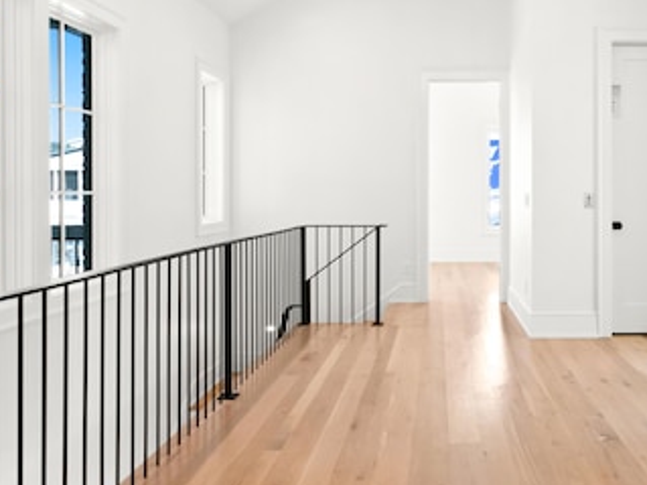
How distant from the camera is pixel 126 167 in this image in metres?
4.76

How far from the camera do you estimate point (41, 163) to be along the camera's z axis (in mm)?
3791

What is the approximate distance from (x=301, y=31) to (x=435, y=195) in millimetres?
4746

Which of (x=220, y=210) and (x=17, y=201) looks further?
(x=220, y=210)

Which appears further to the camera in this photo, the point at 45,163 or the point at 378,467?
the point at 45,163

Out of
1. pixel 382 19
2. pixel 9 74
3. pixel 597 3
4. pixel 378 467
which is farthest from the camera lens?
pixel 382 19

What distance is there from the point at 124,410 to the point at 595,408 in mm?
3043

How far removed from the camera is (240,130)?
22.5 ft

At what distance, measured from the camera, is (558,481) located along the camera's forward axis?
2.54 meters

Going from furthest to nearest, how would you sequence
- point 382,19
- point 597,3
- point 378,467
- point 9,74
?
point 382,19
point 597,3
point 9,74
point 378,467

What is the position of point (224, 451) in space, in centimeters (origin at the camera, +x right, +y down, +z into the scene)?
(-40, 87, 304)

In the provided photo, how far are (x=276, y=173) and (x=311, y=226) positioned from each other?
2.39ft

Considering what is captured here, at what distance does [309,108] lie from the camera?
6.70 meters

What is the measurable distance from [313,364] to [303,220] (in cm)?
258

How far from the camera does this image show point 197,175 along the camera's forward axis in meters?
5.92

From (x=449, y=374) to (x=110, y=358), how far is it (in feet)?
7.05

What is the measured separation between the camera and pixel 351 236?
6.72 metres

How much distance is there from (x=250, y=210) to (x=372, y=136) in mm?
1421

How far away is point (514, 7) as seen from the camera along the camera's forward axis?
576cm

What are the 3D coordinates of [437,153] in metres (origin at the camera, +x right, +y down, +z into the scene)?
(1.85, -1.45, 10.67)

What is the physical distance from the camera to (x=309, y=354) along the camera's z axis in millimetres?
4794

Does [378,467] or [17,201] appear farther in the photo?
[17,201]

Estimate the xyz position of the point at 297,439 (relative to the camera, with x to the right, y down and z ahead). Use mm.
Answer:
(-97, 867, 3140)
